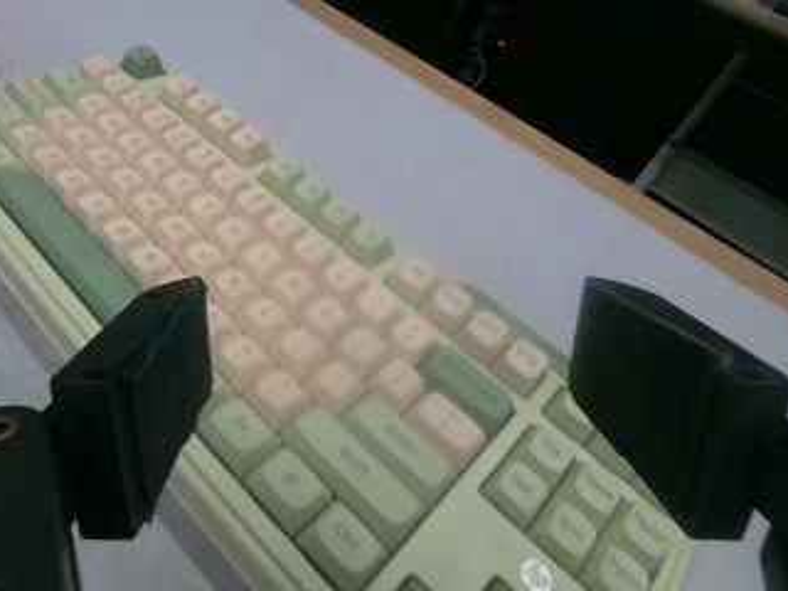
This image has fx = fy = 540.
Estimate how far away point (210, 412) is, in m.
0.173
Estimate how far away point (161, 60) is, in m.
0.322
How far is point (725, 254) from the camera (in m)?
0.424
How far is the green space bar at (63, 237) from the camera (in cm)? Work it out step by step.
Actual span ≈ 1.7 cm
Edge pixels: (45, 254), (78, 224)
Span in pixels = √((78 - 45)² + (254 - 224)²) = 45 px
Distance = focal length × actual span / span in pixels = 540 × 1.7 / 45 = 20.4 cm
